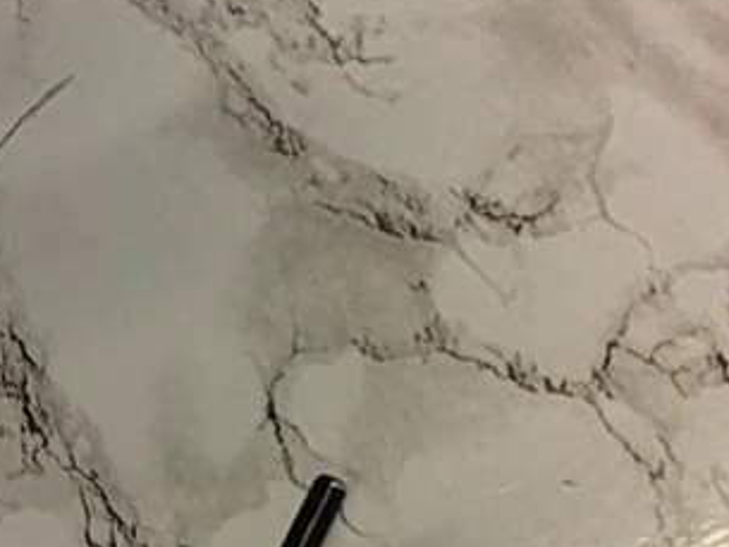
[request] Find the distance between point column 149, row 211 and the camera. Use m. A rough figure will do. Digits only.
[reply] 0.17
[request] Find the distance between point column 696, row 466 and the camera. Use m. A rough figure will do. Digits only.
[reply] 0.14
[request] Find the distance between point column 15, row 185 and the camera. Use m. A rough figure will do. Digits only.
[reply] 0.18
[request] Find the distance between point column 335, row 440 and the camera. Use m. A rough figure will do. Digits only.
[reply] 0.15
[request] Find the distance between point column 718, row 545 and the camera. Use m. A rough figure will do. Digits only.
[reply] 0.13
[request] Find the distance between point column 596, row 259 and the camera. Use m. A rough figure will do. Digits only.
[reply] 0.16
